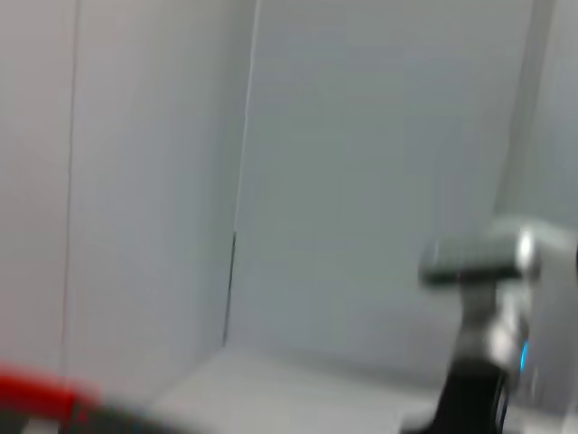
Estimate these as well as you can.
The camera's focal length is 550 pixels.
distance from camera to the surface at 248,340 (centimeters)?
91.9 centimetres
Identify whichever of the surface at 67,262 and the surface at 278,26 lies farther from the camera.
the surface at 278,26
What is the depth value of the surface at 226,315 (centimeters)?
91.6 centimetres
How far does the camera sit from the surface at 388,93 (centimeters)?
80.8 centimetres
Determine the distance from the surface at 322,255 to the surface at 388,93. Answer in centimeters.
26.4 centimetres
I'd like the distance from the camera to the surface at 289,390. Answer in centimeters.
81.2 centimetres
